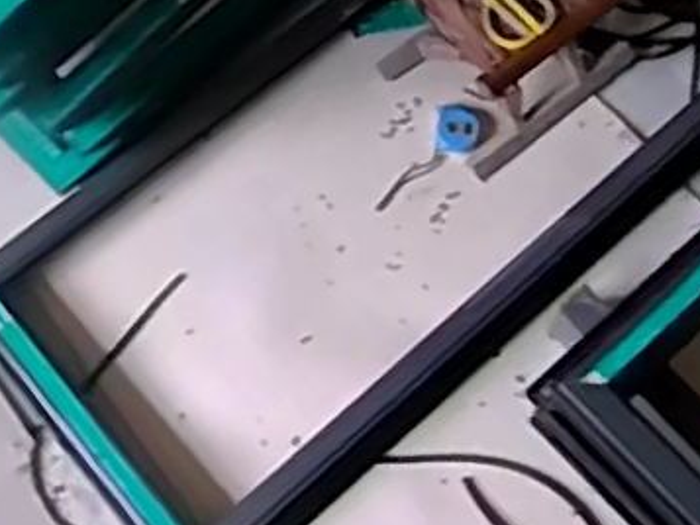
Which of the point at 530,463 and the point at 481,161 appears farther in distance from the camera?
the point at 481,161

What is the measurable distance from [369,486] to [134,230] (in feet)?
1.68

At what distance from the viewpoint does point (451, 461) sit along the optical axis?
1.54 meters

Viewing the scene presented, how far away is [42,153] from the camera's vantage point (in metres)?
1.66

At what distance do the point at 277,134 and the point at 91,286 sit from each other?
37.0 cm

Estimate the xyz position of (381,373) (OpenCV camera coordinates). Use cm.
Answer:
(4.5, 15.5, 160.7)

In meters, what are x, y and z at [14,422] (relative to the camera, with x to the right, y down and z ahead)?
(-0.461, 0.219, 1.595)

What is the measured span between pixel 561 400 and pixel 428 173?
52.8 centimetres

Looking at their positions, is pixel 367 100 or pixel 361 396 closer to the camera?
pixel 361 396

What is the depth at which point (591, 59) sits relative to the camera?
5.980 ft

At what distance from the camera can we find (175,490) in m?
1.53

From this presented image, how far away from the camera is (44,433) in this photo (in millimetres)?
1592

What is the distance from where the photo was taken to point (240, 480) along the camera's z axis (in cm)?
154.4

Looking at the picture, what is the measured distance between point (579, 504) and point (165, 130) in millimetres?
821

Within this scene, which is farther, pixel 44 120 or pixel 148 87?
pixel 148 87

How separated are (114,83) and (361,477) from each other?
25.29 inches

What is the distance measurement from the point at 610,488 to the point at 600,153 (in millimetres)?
590

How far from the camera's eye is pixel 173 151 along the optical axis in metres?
1.75

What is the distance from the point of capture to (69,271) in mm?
1653

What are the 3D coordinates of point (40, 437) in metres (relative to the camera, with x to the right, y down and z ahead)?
(-0.425, 0.240, 1.591)

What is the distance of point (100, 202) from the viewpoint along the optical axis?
1.70 m
